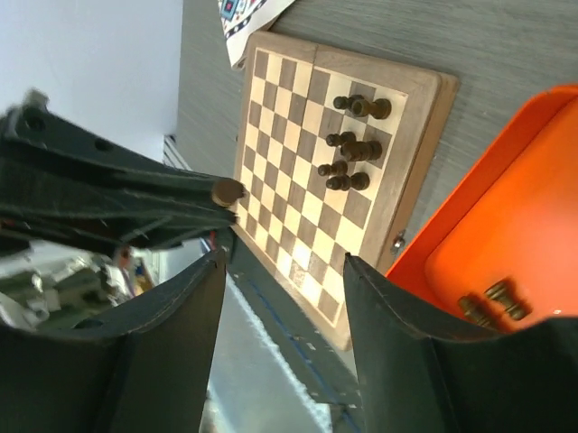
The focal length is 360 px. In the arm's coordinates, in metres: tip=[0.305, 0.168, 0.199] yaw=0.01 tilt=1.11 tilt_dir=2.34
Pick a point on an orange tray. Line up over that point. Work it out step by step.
Orange tray: at (507, 225)
Going straight down, the gripper lands at: (489, 218)
Offset right in the picture ≈ 0.012 m
Offset up in the picture ≈ -0.004 m
Picture right, in the arm's axes = (cos(yaw), sin(yaw)) = (cos(0.01), sin(0.01)) = (1.000, 0.010)
Picture up, in the arm's axes = (-sin(yaw), cos(yaw)) = (-0.010, 1.000)
Move = offset right × picture right + offset up × picture up = 0.012 × (1.000, 0.010) + (-0.004) × (-0.010, 1.000) = (0.012, -0.004) m
New position = tip + move = (0.305, 0.168) + (0.012, -0.004) = (0.317, 0.164) m
Distance to move = √(0.012² + (-0.004)²) = 0.013 m
Lined up before the move (within 0.02 m)? 0.013 < 0.02, so yes
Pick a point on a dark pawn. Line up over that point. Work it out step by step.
Dark pawn: at (334, 140)
Going straight down, the gripper lands at: (489, 218)
Offset right in the picture ≈ -0.116 m
Offset up in the picture ≈ 0.057 m
Picture right, in the arm's axes = (cos(yaw), sin(yaw)) = (cos(0.01), sin(0.01)) = (1.000, 0.010)
Picture up, in the arm's axes = (-sin(yaw), cos(yaw)) = (-0.010, 1.000)
Move = offset right × picture right + offset up × picture up = -0.116 × (1.000, 0.010) + 0.057 × (-0.010, 1.000) = (-0.117, 0.056) m
New position = tip + move = (0.305, 0.168) + (-0.117, 0.056) = (0.188, 0.224) m
Distance to move = √((-0.117)² + 0.056²) = 0.130 m
Lined up before the move (within 0.02 m)? 0.130 ≥ 0.02, so no
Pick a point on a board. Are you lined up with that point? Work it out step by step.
Board: at (300, 225)
Going straight down, the gripper lands at: (489, 218)
Offset right in the picture ≈ -0.201 m
Offset up in the picture ≈ -0.037 m
Picture right, in the arm's axes = (cos(yaw), sin(yaw)) = (cos(0.01), sin(0.01)) = (1.000, 0.010)
Picture up, in the arm's axes = (-sin(yaw), cos(yaw)) = (-0.010, 1.000)
Move = offset right × picture right + offset up × picture up = -0.201 × (1.000, 0.010) + (-0.037) × (-0.010, 1.000) = (-0.201, -0.039) m
New position = tip + move = (0.305, 0.168) + (-0.201, -0.039) = (0.104, 0.129) m
Distance to move = √((-0.201)² + (-0.039)²) = 0.205 m
Lined up (within 0.02 m)? 0.205 ≥ 0.02, so no
